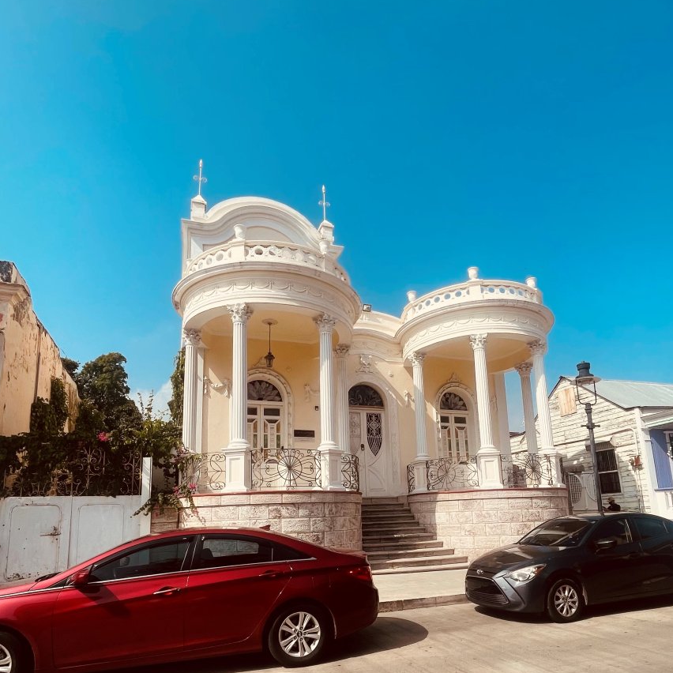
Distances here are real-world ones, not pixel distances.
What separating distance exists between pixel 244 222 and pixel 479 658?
13.2 metres

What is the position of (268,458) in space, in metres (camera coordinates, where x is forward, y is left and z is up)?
(14.26, 1.69, -3.05)

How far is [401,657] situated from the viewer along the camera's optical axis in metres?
5.73

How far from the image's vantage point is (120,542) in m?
10.5

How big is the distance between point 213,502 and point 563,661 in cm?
729

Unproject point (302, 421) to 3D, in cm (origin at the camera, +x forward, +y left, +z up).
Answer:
(1570, 92, -234)

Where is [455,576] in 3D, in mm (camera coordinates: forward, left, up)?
(11174, -2346, -4731)

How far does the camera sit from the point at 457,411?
18272mm

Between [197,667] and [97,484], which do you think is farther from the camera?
[97,484]

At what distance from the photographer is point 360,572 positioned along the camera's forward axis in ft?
19.8

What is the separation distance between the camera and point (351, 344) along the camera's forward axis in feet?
51.8

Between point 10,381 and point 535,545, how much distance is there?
982 cm

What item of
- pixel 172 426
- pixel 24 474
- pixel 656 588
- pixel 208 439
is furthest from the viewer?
pixel 208 439

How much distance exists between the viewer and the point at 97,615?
5.05m

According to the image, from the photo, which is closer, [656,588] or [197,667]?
[197,667]

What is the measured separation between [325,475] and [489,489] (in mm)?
4371

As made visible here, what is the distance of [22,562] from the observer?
9934 millimetres

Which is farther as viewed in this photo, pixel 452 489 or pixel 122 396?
pixel 122 396

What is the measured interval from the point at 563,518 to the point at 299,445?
8.12 metres

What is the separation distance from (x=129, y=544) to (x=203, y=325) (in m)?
8.80

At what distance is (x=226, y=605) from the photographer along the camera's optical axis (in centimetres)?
535

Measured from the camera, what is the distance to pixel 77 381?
96.8 feet

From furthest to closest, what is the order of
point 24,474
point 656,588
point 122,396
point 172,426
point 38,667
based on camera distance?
point 122,396, point 172,426, point 24,474, point 656,588, point 38,667
